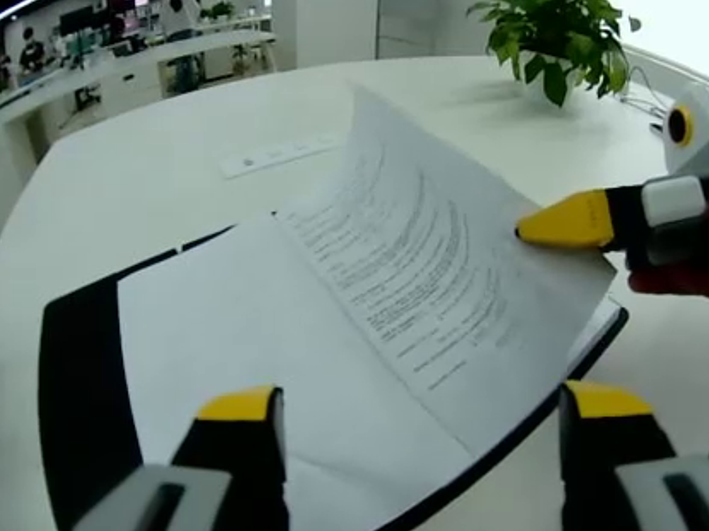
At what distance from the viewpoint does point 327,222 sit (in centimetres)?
35.7

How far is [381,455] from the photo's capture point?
0.189 m

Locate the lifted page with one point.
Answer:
(434,260)

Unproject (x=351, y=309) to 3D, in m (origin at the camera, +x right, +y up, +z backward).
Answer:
(-0.003, -0.034, -0.274)

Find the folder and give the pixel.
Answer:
(76, 395)

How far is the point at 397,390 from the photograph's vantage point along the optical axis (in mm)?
221

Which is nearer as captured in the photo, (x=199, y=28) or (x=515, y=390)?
(x=515, y=390)

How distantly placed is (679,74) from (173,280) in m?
2.492

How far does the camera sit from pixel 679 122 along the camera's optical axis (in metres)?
0.142

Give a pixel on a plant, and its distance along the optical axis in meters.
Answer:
(556,29), 0.564 meters

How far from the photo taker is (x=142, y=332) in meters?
0.267

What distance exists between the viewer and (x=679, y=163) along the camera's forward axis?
0.152m

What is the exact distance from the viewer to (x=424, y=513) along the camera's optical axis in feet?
0.547

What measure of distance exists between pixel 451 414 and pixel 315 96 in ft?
2.356

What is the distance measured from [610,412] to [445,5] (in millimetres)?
3302

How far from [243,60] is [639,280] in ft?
17.343

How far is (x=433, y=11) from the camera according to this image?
2501mm

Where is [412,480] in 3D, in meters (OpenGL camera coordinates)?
(0.027, -0.122, -0.176)

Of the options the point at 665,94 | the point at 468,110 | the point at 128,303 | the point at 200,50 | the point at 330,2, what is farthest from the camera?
the point at 330,2

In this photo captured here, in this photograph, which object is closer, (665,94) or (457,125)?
(457,125)
